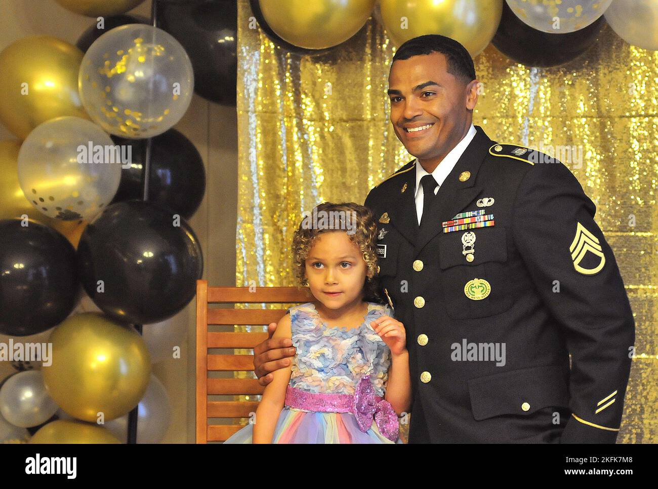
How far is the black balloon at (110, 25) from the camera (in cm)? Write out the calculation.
Edges: (78, 48), (146, 18)
Actual size ≈ 26.4 cm
Size in the image = √((146 − 78)² + (48 − 18)²) = 74 px
Focal length ≈ 740 px
Distance = focal length × actual size / size in the image = 740 × 26.4 / 74 = 264.0 cm
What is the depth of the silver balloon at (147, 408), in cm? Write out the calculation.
Edges: (163, 385), (114, 434)
Actual size ≈ 25.1 cm
Size in the image = √((163 − 114)² + (434 − 385)²) = 69 px
Distance = focal length × actual size / size in the image = 740 × 25.1 / 69 = 269.2 cm
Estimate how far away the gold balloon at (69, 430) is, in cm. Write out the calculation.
Edges: (28, 442), (121, 442)
Actual size ≈ 29.8 cm
Size in the image = 121 − 28 = 93 px
Distance = focal length × actual size / size in the image = 740 × 29.8 / 93 = 237.1 cm
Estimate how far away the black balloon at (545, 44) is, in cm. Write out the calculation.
Edges: (496, 31), (592, 45)
Actual size ≈ 31.2 cm
Size in the image = √((592 − 496)² + (45 − 31)²) = 97 px
Distance = focal length × actual size / size in the image = 740 × 31.2 / 97 = 238.0 cm
